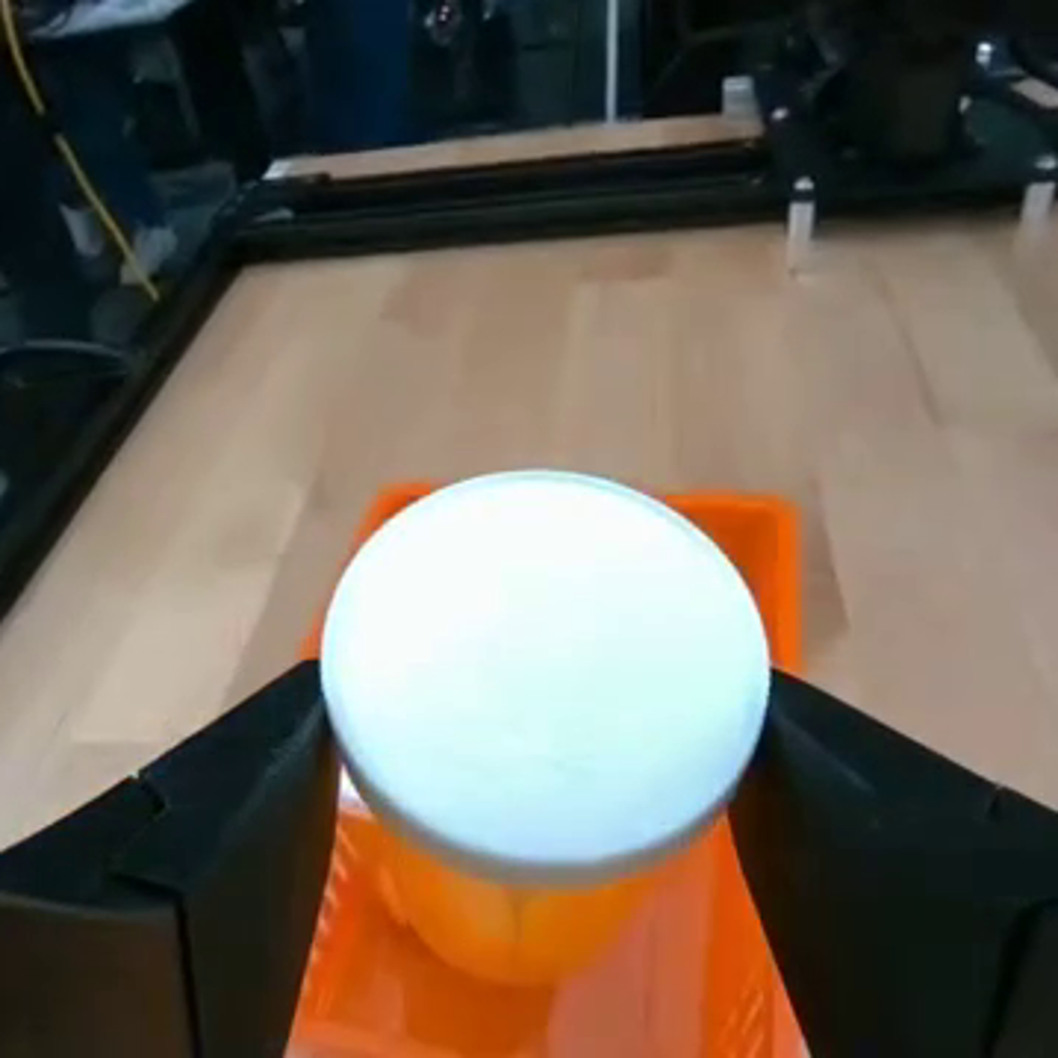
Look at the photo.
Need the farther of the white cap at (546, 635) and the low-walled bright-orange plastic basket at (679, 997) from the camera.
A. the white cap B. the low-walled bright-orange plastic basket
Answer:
B.
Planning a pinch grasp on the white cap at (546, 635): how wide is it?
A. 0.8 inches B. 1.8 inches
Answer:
B.
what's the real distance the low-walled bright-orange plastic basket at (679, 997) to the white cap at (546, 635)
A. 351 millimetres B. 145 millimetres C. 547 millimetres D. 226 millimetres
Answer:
B.
